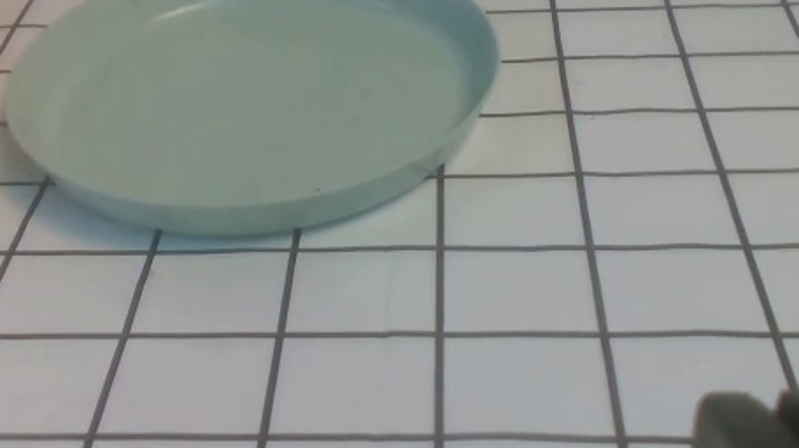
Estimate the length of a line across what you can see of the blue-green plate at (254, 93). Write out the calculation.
True size ≈ 18.2 cm
Edge pixels: (13, 133), (497, 53)
Apparent size = sqrt((497 - 13)^2 + (133 - 53)^2) = 491 px
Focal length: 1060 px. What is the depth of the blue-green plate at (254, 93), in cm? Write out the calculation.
Distance from the camera = focal length * true size / apparent size = 1060 * 18.2 / 491 = 39.3 cm
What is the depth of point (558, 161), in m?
0.379
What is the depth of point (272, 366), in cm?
31.0
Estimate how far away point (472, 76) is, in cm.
41.1
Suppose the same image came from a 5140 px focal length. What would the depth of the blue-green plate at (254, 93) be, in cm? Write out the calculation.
Distance from the camera = focal length * true size / apparent size = 5140 * 18.2 / 491 = 190.5 cm
